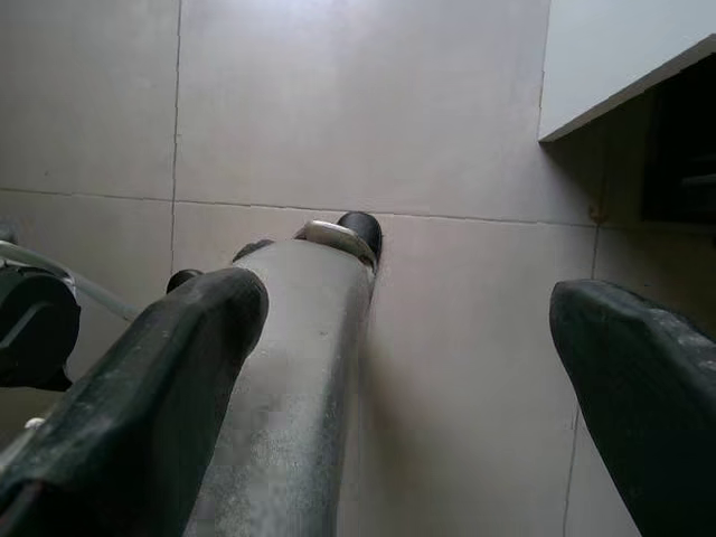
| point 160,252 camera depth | 0.66 metres. |
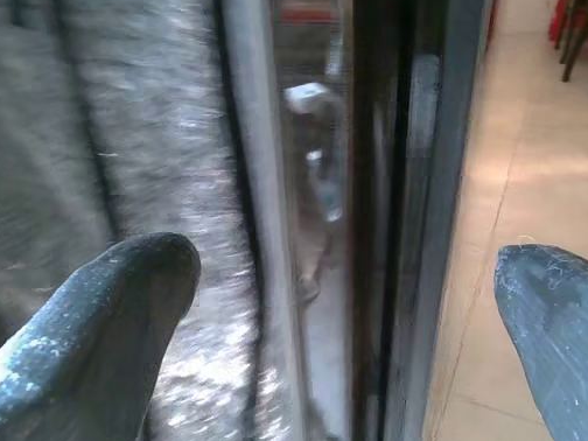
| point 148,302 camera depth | 0.08 metres. |
